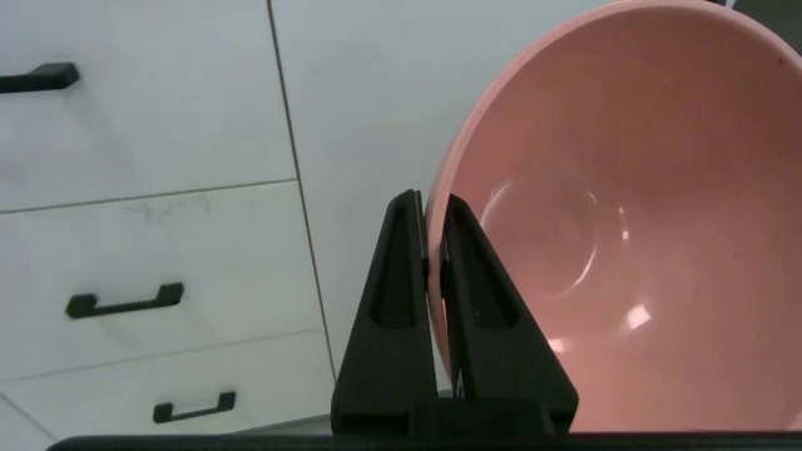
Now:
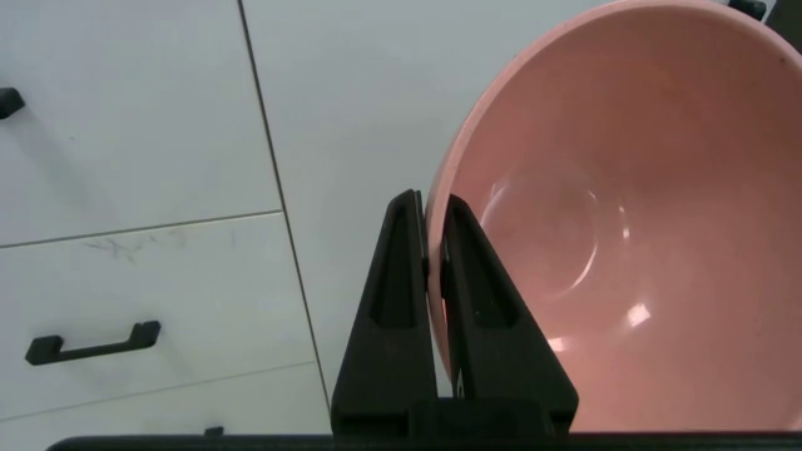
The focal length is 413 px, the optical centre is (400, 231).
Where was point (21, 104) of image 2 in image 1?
[77, 77]
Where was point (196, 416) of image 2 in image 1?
[210, 382]
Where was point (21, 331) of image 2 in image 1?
[61, 289]
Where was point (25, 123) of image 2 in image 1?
[80, 94]
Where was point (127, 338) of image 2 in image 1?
[154, 297]
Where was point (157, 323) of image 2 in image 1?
[181, 285]
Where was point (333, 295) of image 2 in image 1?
[341, 263]
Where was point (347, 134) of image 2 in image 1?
[356, 111]
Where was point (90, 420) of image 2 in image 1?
[116, 378]
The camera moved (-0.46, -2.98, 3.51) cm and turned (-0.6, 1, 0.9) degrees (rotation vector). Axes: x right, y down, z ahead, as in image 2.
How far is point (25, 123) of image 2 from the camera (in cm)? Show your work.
Same point in image 1: (80, 94)
Lens distortion: small
Without the rotation = (80, 94) rotated by (0.6, -1, -0.9) degrees = (65, 92)
Parallax in x = 65 − 25 = 40 px
Pixels from centre = 65 − 400 = -335 px
Depth = (focal length × move right − pixels from centre × move ahead) ÷ parallax = (413 × (-0.46) − (-335) × 3.51) ÷ 40 = (-189.98 − (-1175.85)) ÷ 40 = 985.87 ÷ 40 = 24.6 cm
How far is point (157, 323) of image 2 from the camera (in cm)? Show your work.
Same point in image 1: (181, 285)
Lens distortion: small
Without the rotation = (181, 285) rotated by (0.6, -1, -0.9) degrees = (173, 285)
Parallax in y = 285 − 323 = -38 px
Pixels from centre = 285 − 231 = 54 px
Depth = (focal length × move down − pixels from centre × move ahead) ÷ parallax = (413 × (-2.98) − 54 × 3.51) ÷ (-38) = (-1230.74 − 189.54) ÷ (-38) = -1420.28 ÷ (-38) = 37.4 cm
